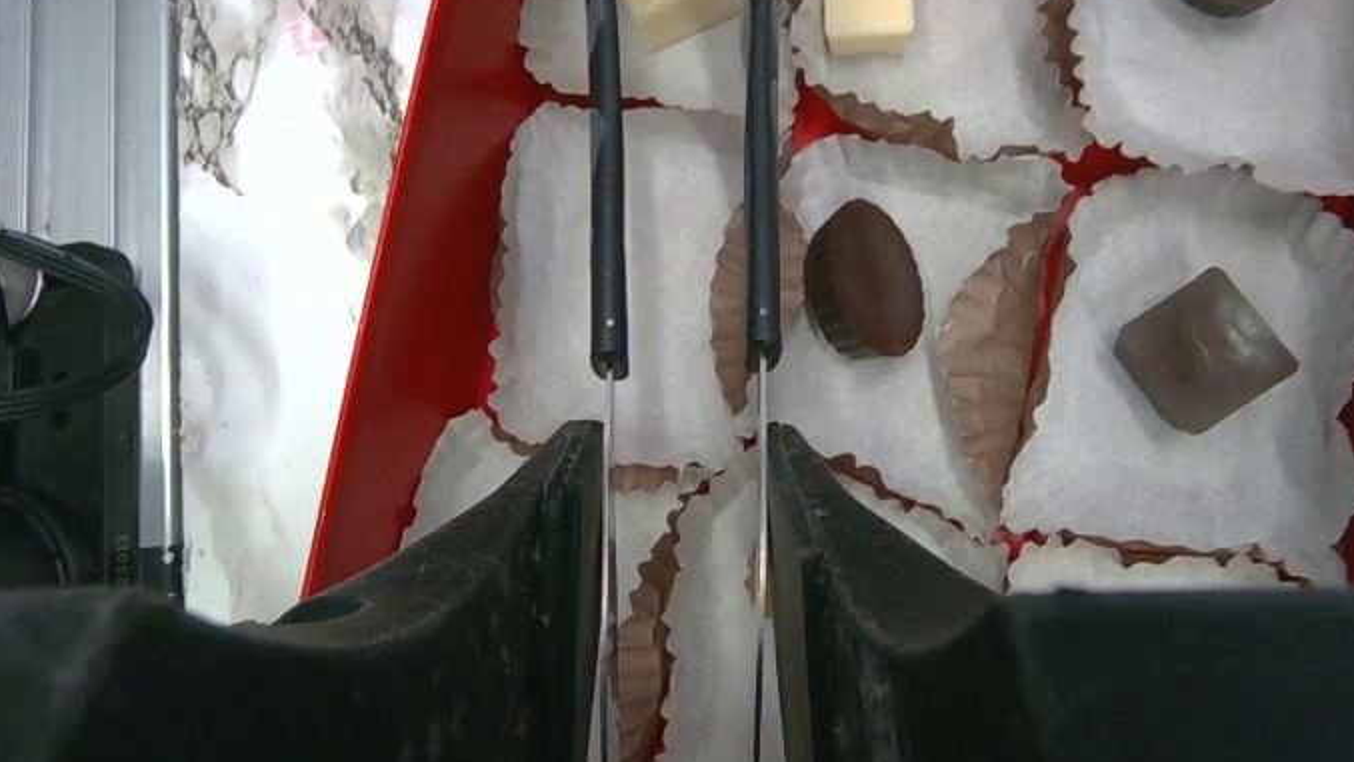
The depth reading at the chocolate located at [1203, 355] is 180mm.
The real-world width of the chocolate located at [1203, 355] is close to 28mm.
